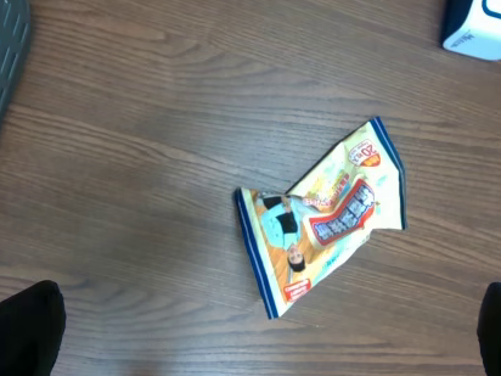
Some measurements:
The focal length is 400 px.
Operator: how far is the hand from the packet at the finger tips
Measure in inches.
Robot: 13.0 inches
